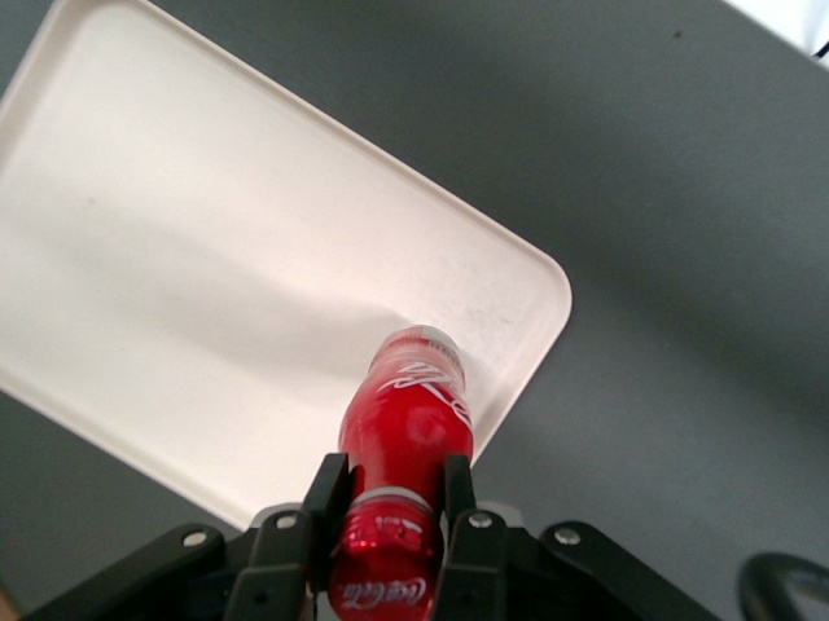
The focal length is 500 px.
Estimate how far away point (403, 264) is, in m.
0.342
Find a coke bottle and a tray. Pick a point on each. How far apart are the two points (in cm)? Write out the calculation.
Coke bottle: pixel (407, 417), depth ≈ 15.9 cm
Tray: pixel (214, 252), depth ≈ 33.8 cm
Offset in the image plane ≈ 15.4 cm
Depth offset = 33.8 - 15.9 = 17.9 cm
Straight-line distance = √(offset in the image plane² + depth offset²) = √(15.4² + 17.9²) = 23.6 cm
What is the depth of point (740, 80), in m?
0.340
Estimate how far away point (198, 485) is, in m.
0.350
